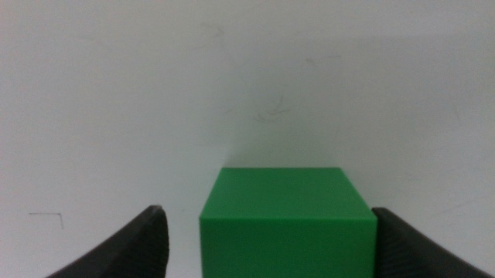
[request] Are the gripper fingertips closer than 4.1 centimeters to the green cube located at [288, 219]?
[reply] Yes.
